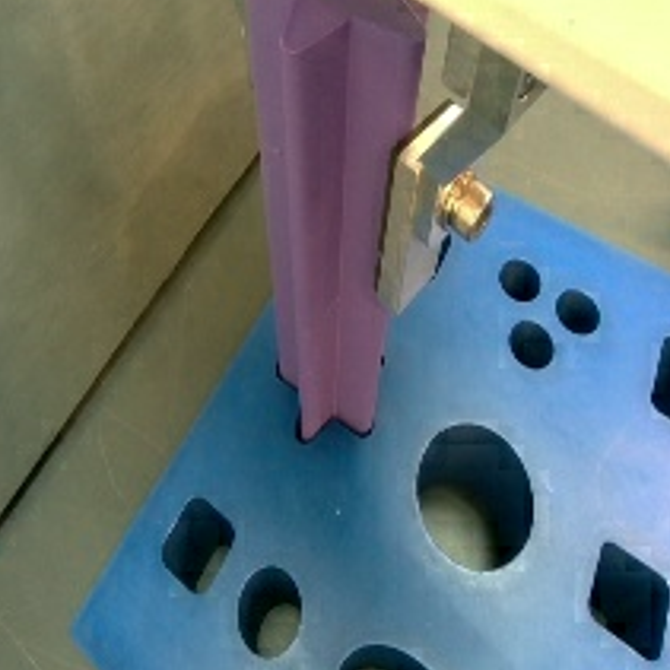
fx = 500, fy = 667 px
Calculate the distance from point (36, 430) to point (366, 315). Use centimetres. approx. 19.0 cm
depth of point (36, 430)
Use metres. approx. 0.244 m
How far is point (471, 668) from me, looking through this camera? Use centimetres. approx. 15.5 cm
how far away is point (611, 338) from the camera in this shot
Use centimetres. approx. 20.5 cm
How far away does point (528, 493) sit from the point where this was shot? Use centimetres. approx. 18.1 cm
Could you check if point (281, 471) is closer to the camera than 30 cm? yes
